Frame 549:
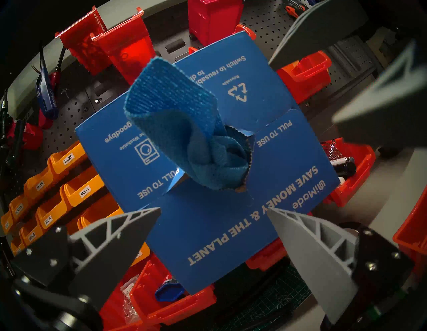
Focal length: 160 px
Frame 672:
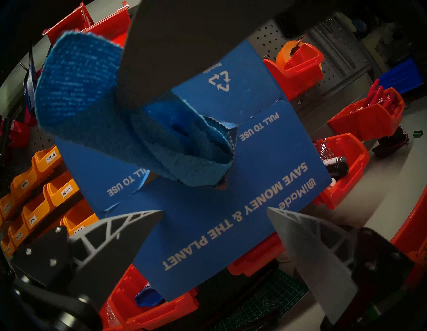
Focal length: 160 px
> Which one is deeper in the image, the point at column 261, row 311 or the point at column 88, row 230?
point at column 261, row 311
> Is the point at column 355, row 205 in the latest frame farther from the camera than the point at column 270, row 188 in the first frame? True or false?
True.
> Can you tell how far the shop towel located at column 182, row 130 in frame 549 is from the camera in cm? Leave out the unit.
9.1
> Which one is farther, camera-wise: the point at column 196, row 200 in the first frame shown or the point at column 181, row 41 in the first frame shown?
point at column 181, row 41 in the first frame shown
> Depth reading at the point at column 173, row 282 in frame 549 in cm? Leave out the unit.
21.8
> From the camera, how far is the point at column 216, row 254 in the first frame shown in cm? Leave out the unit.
13.4
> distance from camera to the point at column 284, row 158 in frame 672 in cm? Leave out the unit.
13.1
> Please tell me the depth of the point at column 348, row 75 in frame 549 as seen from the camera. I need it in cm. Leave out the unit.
42.4
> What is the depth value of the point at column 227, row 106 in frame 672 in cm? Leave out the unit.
12.4
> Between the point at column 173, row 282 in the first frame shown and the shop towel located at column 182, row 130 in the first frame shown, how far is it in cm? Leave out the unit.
23.2
